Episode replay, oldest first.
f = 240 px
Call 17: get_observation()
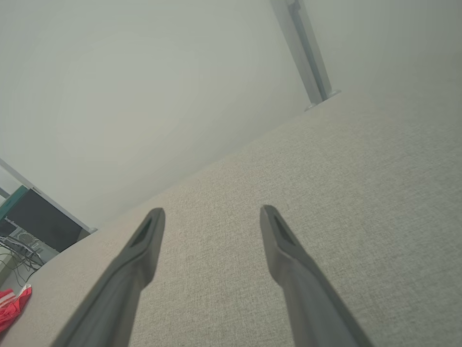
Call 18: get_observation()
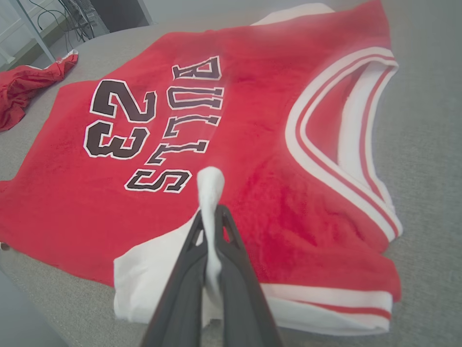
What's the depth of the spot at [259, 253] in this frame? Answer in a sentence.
The spot at [259, 253] lies at roughly 14.6 cm from the camera.
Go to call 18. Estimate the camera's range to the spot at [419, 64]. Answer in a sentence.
From where the picture was taken, the spot at [419, 64] is about 21.2 cm away.
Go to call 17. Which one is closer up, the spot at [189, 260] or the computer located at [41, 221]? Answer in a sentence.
For the spot at [189, 260] versus the computer located at [41, 221], closer to the camera is the spot at [189, 260].
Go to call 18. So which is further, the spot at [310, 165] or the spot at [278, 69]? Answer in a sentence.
Of the spot at [310, 165] and the spot at [278, 69], the more distant from the viewpoint is the spot at [278, 69].
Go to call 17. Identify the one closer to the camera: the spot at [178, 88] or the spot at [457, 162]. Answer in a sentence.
Depth-wise, of the spot at [178, 88] and the spot at [457, 162], the nearer is the spot at [457, 162].
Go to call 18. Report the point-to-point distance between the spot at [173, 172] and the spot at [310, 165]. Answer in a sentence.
The straight-line distance between the spot at [173, 172] and the spot at [310, 165] is 10.9 cm.
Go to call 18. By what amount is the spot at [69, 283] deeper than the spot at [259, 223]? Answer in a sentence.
Relative to the spot at [259, 223], the spot at [69, 283] is further back by 3.5 cm.
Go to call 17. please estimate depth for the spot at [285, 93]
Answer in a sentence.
From the look of it, the spot at [285, 93] is 68.1 cm from the camera.
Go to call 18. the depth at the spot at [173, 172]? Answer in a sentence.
The spot at [173, 172] lies at roughly 20.2 cm from the camera.
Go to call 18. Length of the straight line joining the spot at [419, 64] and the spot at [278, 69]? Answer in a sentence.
The direct distance between the spot at [419, 64] and the spot at [278, 69] works out to 11.9 cm.
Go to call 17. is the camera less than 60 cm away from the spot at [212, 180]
yes
